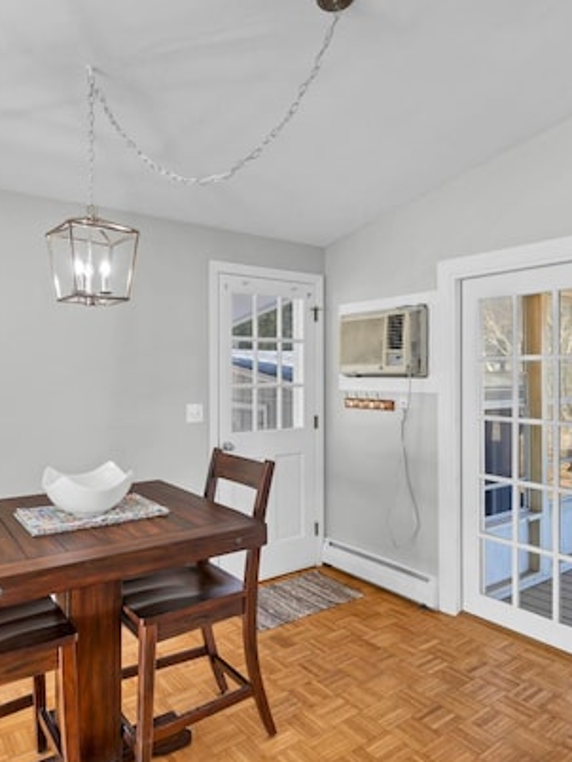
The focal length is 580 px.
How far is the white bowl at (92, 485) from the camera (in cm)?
195.3
